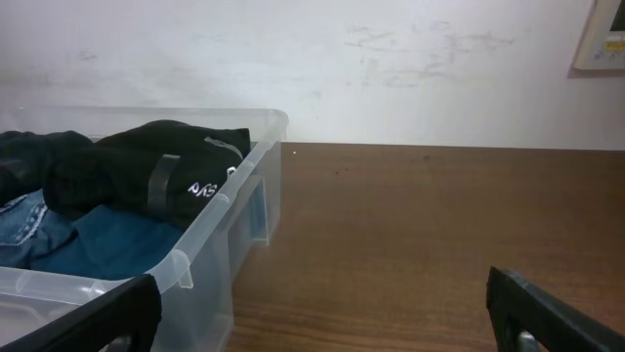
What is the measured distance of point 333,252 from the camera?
0.362 m

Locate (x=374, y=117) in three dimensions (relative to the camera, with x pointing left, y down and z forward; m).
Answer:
(-0.124, -0.109, 0.607)

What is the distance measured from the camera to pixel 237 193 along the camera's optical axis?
0.733 ft

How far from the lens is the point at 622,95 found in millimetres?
537

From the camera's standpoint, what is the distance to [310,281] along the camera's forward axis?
1.069ft

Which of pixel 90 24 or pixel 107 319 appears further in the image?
pixel 90 24

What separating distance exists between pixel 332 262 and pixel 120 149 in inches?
9.14

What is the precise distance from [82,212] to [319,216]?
26.5 cm

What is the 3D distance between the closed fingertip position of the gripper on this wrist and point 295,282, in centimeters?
24.2

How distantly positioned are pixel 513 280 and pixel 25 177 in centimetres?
37.3

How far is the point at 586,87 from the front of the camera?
537mm

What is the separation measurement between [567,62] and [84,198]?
27.31 inches

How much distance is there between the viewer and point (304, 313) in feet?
0.956

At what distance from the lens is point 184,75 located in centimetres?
61.6

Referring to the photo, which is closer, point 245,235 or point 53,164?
point 53,164

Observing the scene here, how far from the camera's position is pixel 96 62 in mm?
625

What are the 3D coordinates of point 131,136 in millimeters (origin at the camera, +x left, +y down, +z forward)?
(165, -36, 292)

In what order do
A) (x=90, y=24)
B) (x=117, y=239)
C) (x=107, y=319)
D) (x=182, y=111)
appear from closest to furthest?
(x=107, y=319) < (x=117, y=239) < (x=182, y=111) < (x=90, y=24)

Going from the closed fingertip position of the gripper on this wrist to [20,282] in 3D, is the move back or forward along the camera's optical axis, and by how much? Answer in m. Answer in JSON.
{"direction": "forward", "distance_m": 0.058}

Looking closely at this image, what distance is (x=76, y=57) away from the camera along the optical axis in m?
0.626

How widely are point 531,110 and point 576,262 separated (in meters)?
0.330

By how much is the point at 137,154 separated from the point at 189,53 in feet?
1.368

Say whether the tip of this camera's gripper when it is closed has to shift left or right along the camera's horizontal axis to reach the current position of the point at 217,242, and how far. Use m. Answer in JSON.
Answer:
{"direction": "left", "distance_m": 0.065}

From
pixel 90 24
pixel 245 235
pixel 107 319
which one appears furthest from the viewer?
pixel 90 24

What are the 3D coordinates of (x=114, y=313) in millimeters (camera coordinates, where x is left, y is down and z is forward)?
(46, 33, 75)

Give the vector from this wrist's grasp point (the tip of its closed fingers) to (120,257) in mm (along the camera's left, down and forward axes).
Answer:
(127, 21, 117)

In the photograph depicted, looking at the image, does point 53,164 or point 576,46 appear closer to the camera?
point 53,164
